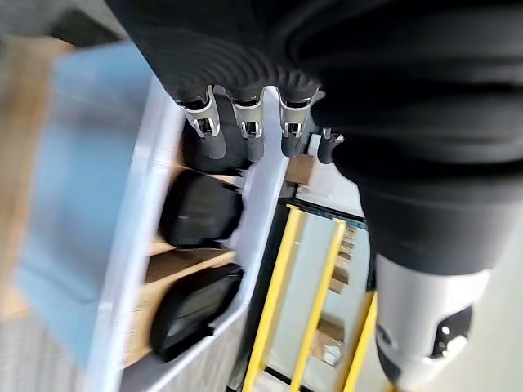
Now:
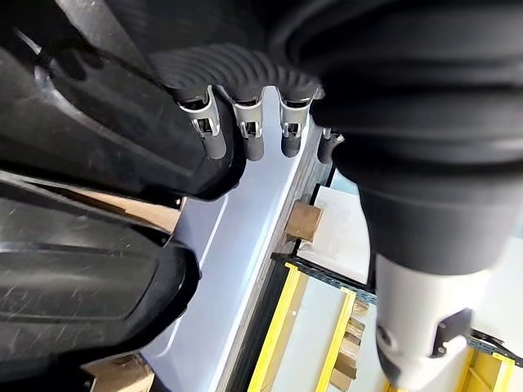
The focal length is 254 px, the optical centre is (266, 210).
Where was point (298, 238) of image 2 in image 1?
[296, 183]
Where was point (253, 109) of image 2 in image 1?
on the gripper
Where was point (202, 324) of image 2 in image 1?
[236, 252]
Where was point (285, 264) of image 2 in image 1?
[286, 205]
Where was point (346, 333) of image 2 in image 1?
[340, 252]
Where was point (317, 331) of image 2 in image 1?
[317, 254]
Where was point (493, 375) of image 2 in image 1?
hidden
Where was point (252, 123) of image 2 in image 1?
on the gripper
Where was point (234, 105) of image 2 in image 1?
on the gripper
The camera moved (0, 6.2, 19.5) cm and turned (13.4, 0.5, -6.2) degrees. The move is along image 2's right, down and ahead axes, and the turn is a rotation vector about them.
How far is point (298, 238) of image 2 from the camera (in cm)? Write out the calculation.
Same point in image 1: (296, 183)
Lens distortion: small
Without the rotation = (296, 183) rotated by (-13.4, -0.5, 6.2) degrees = (293, 246)
Parallax in y = 246 - 238 = 8 px, too small to triangulate
Depth by eye ≈ 121.1 cm
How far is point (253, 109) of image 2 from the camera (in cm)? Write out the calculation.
Same point in image 1: it moves with the camera, so can't triangulate
Depth by eye ≈ 14.6 cm
